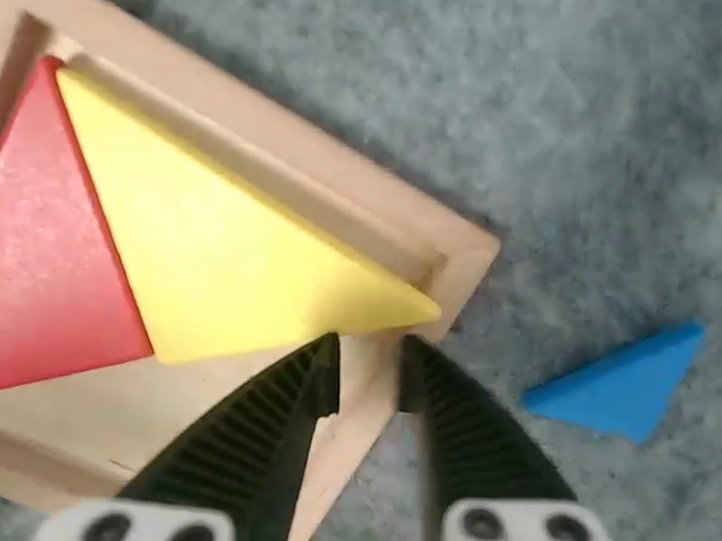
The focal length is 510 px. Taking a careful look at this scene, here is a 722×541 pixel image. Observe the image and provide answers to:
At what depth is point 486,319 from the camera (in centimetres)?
13.5

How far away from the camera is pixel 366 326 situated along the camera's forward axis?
0.129 meters

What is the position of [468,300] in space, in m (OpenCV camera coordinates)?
(0.030, 0.010, 0.134)

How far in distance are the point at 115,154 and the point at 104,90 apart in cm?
1.5

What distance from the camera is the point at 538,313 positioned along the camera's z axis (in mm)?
135

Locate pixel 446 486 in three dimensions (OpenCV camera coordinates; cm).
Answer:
(1.4, 3.5, 8.1)

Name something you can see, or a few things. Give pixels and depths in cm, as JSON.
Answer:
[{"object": "yellow triangle", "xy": [226, 248], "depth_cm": 12.5}, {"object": "red triangle", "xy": [56, 248], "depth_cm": 12.6}]

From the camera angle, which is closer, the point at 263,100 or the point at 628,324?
the point at 263,100

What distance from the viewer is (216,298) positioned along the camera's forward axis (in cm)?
13.0

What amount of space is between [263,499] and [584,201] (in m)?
0.100

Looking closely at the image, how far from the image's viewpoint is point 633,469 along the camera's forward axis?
0.147 metres

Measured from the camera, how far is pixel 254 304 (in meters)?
0.130

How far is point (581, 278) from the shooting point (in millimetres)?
132

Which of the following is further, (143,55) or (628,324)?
(628,324)

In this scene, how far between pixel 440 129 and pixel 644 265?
0.063 metres

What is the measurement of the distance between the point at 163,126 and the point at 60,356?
0.216ft

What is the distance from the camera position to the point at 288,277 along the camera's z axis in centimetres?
12.7
